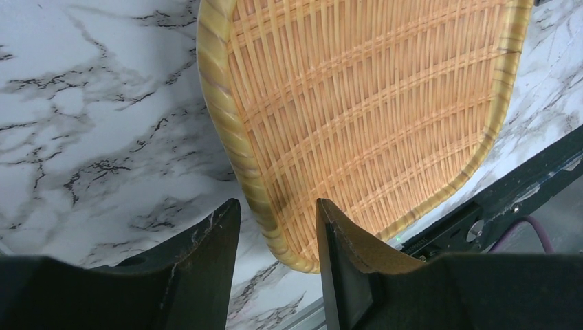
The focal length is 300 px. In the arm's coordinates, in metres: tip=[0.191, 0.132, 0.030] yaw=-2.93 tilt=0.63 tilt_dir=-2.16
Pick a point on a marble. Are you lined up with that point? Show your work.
Marble: at (116, 173)
Going straight down, the gripper lands at: (278, 204)
Error right in the picture ≈ -0.066 m
Error up in the picture ≈ 0.024 m
Picture right, in the arm's axes = (cos(yaw), sin(yaw)) = (cos(-2.93), sin(-2.93)) = (-0.978, -0.210)
Picture up, in the arm's axes = (-sin(yaw), cos(yaw)) = (0.210, -0.978)
Move = error right * picture right + error up * picture up = -0.066 * (-0.978, -0.210) + 0.024 * (0.210, -0.978) = (0.070, -0.010) m
Goal = tip + move = (0.191, 0.132) + (0.070, -0.010) = (0.261, 0.122) m
Distance to move = sqrt(0.070^2 + (-0.010)^2) = 0.071 m
Lined up (within 0.02 m)? 0.071 >= 0.02, so no
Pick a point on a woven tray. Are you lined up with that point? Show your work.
Woven tray: at (357, 87)
Going straight down, the gripper lands at: (278, 204)
Error right in the picture ≈ 0.053 m
Error up in the picture ≈ 0.052 m
Picture right, in the arm's axes = (cos(yaw), sin(yaw)) = (cos(-2.93), sin(-2.93)) = (-0.978, -0.210)
Picture up, in the arm's axes = (-sin(yaw), cos(yaw)) = (0.210, -0.978)
Move = error right * picture right + error up * picture up = 0.053 * (-0.978, -0.210) + 0.052 * (0.210, -0.978) = (-0.041, -0.062) m
Goal = tip + move = (0.191, 0.132) + (-0.041, -0.062) = (0.150, 0.070) m
Distance to move = sqrt((-0.041)^2 + (-0.062)^2) = 0.074 m
Lined up (within 0.02 m)? 0.074 >= 0.02, so no
